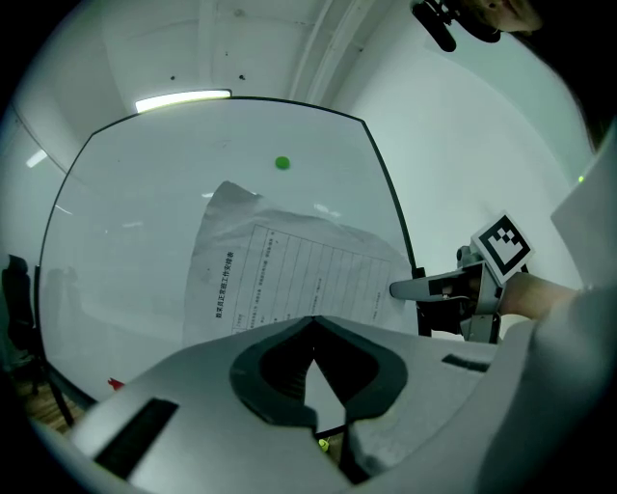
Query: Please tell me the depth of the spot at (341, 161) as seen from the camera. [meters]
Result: Roughly 0.301 meters
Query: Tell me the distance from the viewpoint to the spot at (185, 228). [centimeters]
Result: Roughly 18.1 centimeters
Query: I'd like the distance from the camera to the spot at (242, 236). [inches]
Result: Roughly 7.7 inches
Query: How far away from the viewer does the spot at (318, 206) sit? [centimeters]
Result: Roughly 24.9 centimeters
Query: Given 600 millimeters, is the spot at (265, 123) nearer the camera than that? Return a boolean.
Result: True
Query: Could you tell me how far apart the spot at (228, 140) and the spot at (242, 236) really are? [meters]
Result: Roughly 0.223 meters
